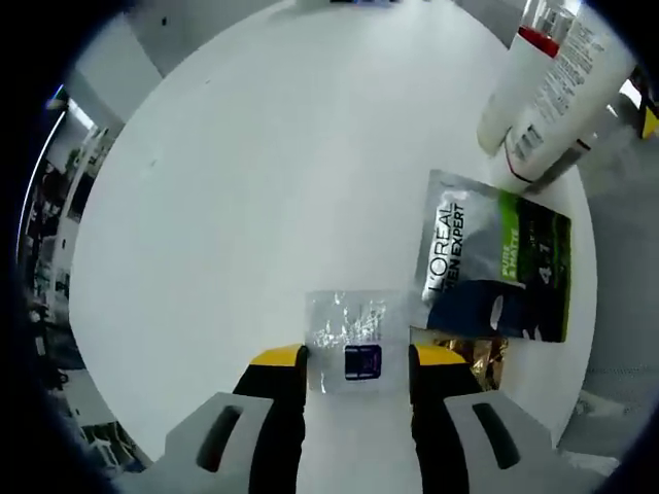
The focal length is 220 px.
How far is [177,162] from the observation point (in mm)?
190

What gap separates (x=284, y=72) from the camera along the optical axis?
0.696 ft

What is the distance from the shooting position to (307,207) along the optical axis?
15.6cm

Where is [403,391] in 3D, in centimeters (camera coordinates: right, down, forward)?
(3.4, 9.1, 12.0)

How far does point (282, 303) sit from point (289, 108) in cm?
19.3

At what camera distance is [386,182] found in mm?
155

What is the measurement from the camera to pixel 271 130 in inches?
7.11

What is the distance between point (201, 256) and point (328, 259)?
11.4cm

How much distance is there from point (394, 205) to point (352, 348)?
10.0 cm

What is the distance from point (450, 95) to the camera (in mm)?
178

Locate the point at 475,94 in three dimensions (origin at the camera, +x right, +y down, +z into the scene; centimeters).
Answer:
(15.0, -19.3, 17.9)

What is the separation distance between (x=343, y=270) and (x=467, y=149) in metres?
0.151

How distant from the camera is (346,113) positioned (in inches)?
6.97

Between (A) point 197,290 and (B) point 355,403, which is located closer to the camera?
(B) point 355,403

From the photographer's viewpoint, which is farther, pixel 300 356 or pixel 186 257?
pixel 186 257

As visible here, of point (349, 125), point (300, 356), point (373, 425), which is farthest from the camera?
point (349, 125)

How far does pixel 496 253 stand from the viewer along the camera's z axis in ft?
0.436
